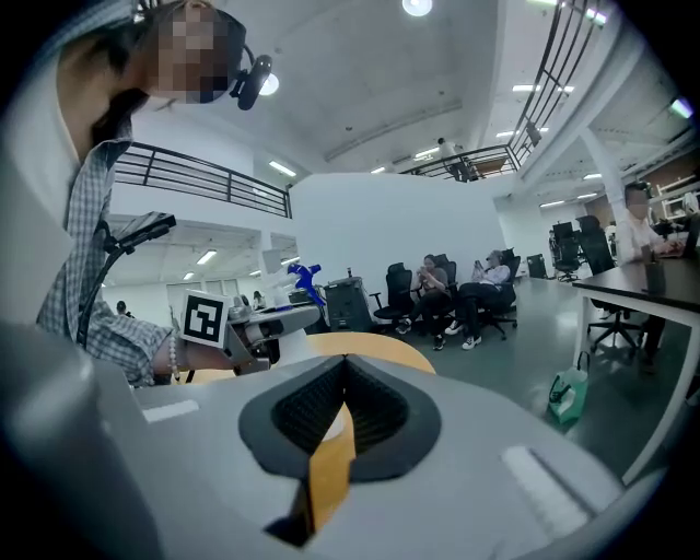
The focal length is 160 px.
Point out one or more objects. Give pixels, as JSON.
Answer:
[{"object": "table", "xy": [377, 351]}]

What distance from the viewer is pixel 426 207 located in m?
2.196

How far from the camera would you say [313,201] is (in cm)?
296.1

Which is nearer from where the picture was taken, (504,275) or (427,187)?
(504,275)

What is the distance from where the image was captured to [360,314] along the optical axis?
6.841 ft

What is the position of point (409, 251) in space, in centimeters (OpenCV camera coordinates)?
(85.4, -36.3, 229.2)

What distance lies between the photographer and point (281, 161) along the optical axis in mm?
3993

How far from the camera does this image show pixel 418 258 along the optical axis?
7.356ft

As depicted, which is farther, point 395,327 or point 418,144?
point 418,144

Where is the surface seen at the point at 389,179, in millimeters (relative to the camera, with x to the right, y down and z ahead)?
(634, -1546, 2398)

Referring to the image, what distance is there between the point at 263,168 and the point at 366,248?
424.4cm

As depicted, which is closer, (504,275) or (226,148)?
(504,275)

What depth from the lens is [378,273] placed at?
2.461m

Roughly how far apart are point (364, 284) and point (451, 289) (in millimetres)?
1234

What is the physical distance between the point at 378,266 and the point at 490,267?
1.556 m

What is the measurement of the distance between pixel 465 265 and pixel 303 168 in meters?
4.892

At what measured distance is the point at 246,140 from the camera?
2.742 meters

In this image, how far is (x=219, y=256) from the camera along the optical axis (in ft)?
11.354
